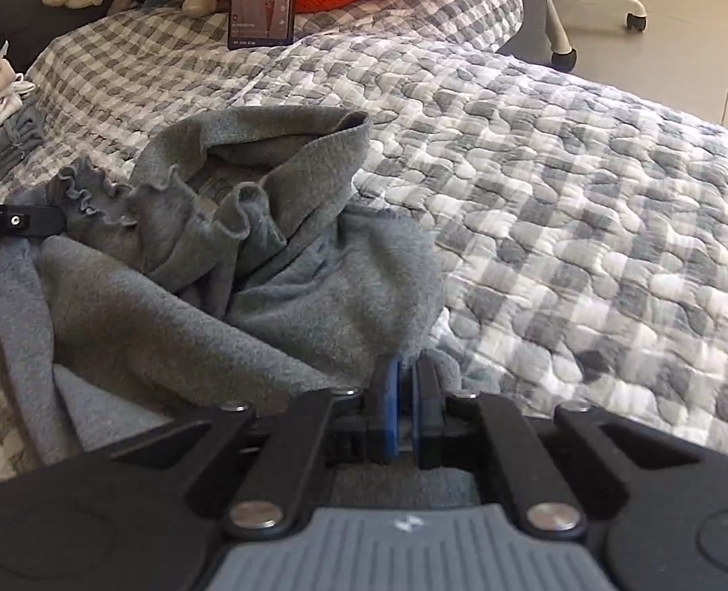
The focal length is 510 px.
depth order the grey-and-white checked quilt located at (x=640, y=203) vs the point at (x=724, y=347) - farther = The grey-and-white checked quilt located at (x=640, y=203)
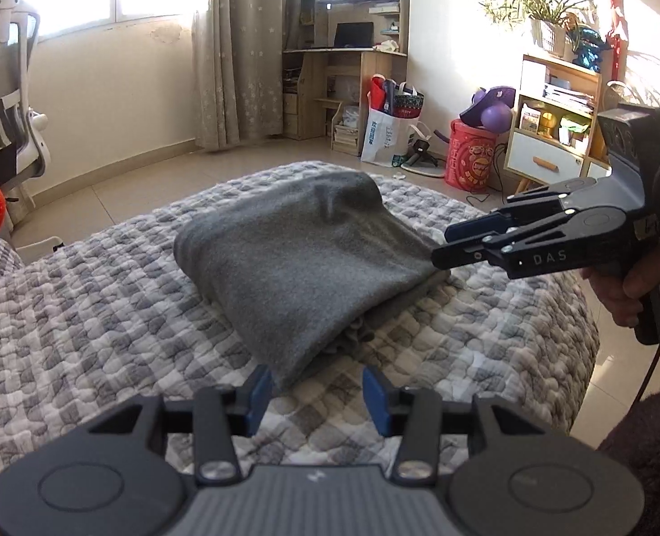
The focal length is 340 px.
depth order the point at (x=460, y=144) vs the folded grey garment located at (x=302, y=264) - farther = The point at (x=460, y=144)
